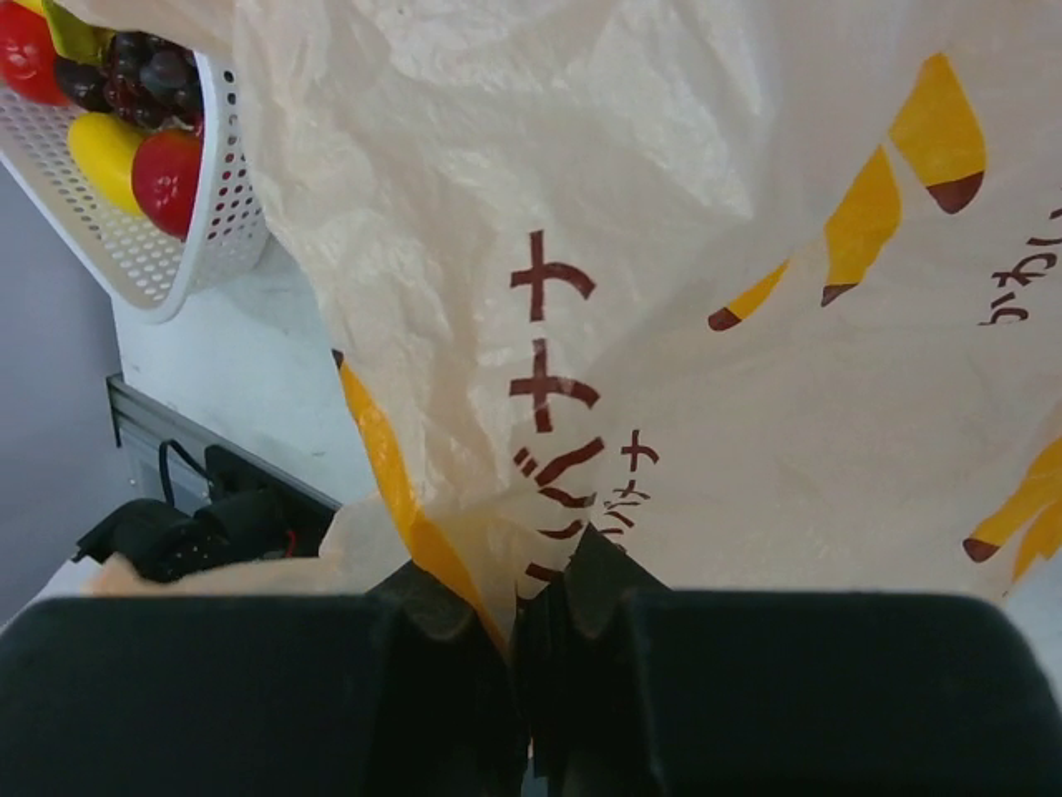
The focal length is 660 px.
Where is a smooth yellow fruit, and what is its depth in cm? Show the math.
Pixel: (105, 145)
Edge pixels: (104, 195), (107, 115)
Span in the image = sqrt((107 - 104)**2 + (195 - 115)**2) = 80 px
Physical span ~ 6.0 cm
Distance from the camera = focal length * physical span / span in the image = 660 * 6.0 / 80 = 49.5 cm
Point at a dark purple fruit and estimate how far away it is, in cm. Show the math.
Pixel: (83, 83)
Edge pixels: (77, 105), (88, 65)
Span in the image = sqrt((88 - 77)**2 + (105 - 65)**2) = 41 px
Physical span ~ 3.2 cm
Distance from the camera = focal length * physical span / span in the image = 660 * 3.2 / 41 = 51.5 cm
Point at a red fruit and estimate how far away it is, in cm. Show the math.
Pixel: (168, 158)
Edge pixels: (156, 225), (172, 130)
Span in the image = sqrt((172 - 156)**2 + (225 - 130)**2) = 96 px
Physical span ~ 6.6 cm
Distance from the camera = focal length * physical span / span in the image = 660 * 6.6 / 96 = 45.4 cm
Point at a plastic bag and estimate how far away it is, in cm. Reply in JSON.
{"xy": [594, 281], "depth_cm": 7.7}
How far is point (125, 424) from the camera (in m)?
0.75
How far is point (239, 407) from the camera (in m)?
0.60
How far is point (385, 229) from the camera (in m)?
0.08
